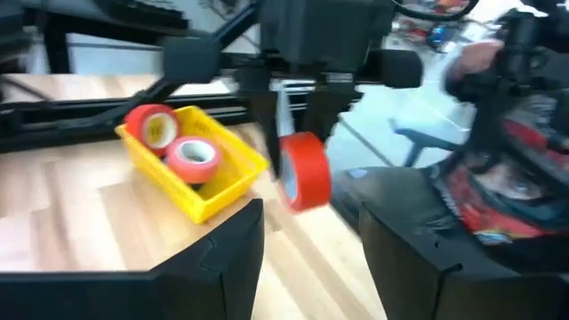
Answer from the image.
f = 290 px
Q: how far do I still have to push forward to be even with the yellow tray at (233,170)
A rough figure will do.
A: About 0.25m along the axis.
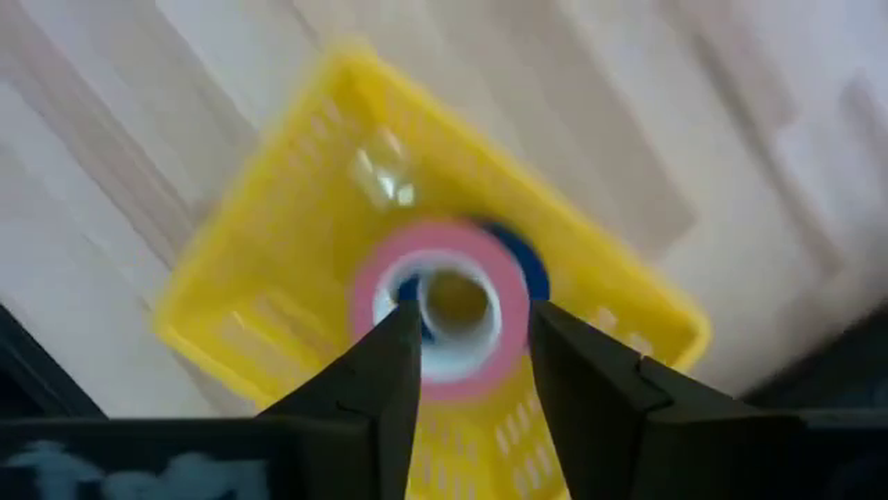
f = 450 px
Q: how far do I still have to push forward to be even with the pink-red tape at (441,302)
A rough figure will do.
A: About 0.08m along the axis.
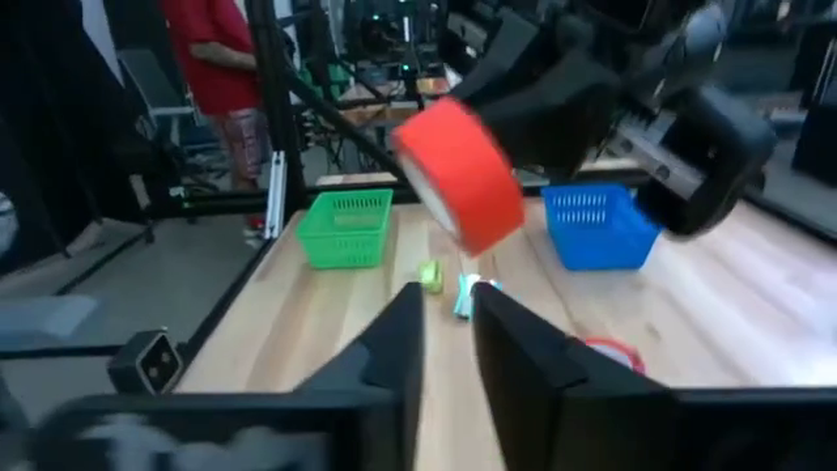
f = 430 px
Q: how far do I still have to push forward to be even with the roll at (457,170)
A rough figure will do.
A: About 0.05m along the axis.
